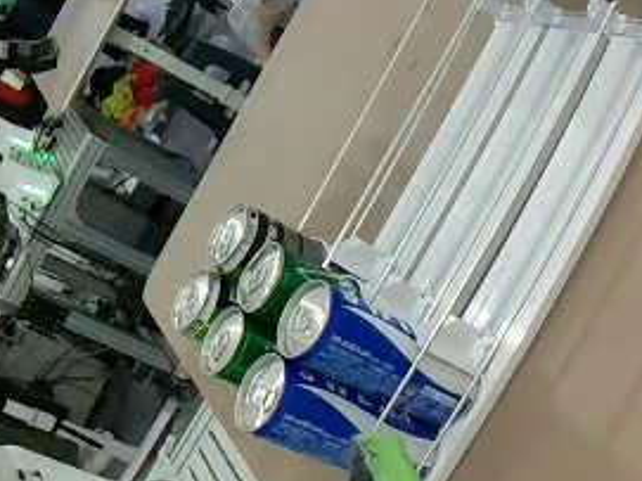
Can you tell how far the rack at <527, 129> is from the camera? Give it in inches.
25.3 in.
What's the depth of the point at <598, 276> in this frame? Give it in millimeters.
538 mm.
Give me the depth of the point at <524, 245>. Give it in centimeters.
59.6 cm.
